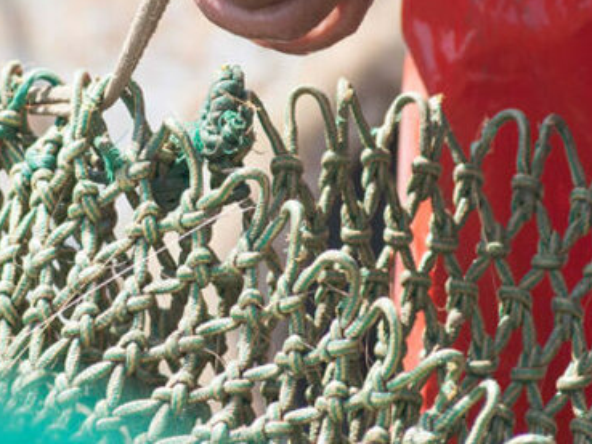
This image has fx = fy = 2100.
(1) For this image, determine the depth of the green knot at column 225, row 122. Spell it out.
Solution: one hundred six centimetres
(2) Determine whether the green knot at column 225, row 122 is wider than 1 centimetre.
Solution: yes
